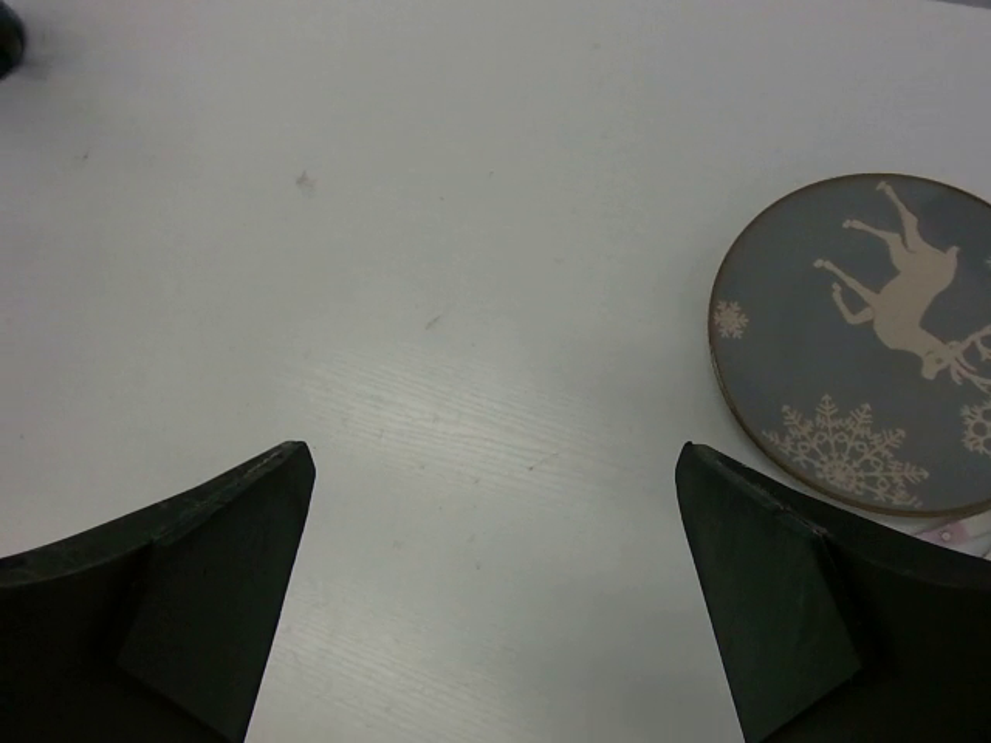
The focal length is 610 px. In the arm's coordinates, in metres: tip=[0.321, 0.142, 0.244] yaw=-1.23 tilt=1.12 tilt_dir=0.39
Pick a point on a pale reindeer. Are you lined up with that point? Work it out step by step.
Pale reindeer: pixel (914, 290)
Where the gripper would land if it went straight down: (537, 502)
Offset right in the image ≈ 0.239 m
Offset up in the image ≈ 0.126 m
Image right, in the arm's axes = (cos(yaw), sin(yaw)) = (cos(-1.23), sin(-1.23)) = (0.334, -0.942)
Image up, in the arm's axes = (-sin(yaw), cos(yaw)) = (0.942, 0.334)
Move = offset right × image right + offset up × image up = 0.239 × (0.334, -0.942) + 0.126 × (0.942, 0.334) = (0.199, -0.183) m
Goal = tip + move = (0.321, 0.142) + (0.199, -0.183) = (0.520, -0.041) m
Length of the move = √(0.199² + (-0.183)²) = 0.270 m
Lined up (within 0.02 m)? 0.270 ≥ 0.02, so no
